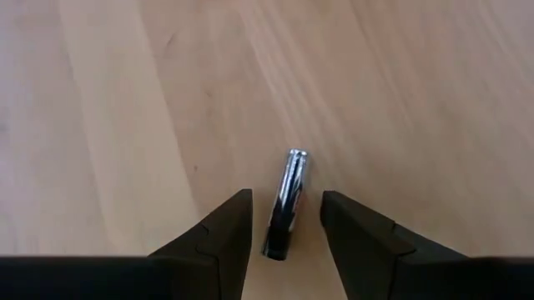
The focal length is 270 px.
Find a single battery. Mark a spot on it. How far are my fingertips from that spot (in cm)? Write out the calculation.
Where the fingertips would meet: at (294, 200), depth ~ 11.0 cm
Single battery: at (285, 204), depth ~ 9.7 cm
Ahead = object depth - fingertip depth = 9.7 - 11.0 = -1.3 cm
Right of the fingertips ~ -0.4 cm
Down from the fingertips ~ 0.0 cm
Distance = sqrt(ahead**2 + right**2 + down**2) = sqrt((-1.3)**2 + (-0.4)**2 + 0.0**2) = 1.4 cm
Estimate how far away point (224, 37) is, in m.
0.112
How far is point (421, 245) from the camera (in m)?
0.062
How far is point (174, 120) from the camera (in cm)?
11.3
